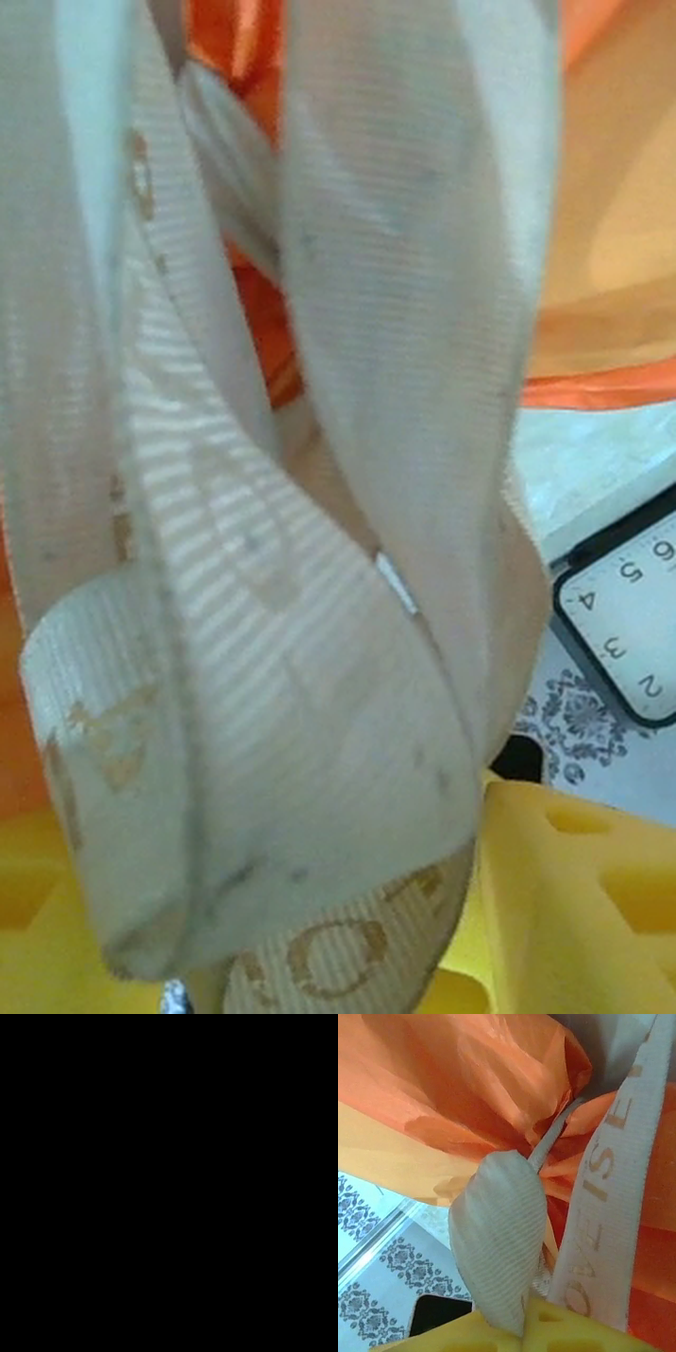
The end effector points straight at the beige ribbon at (497, 1229) after shifting 0.4 centimeters left and 3.1 centimeters up.
The depth of the beige ribbon at (497, 1229) is 7.3 centimeters.
